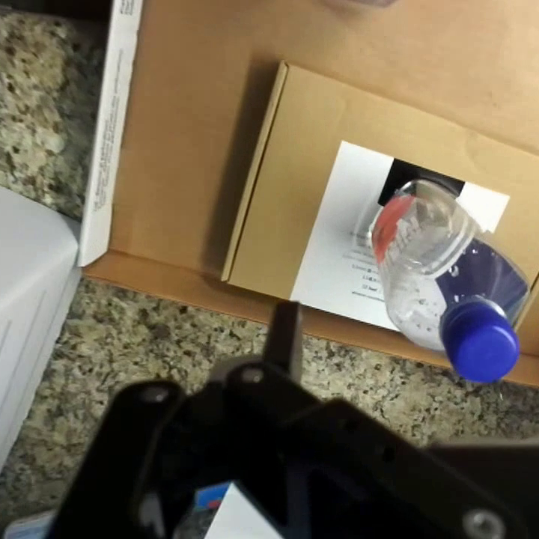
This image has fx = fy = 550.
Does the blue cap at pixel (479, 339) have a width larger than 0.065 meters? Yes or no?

no

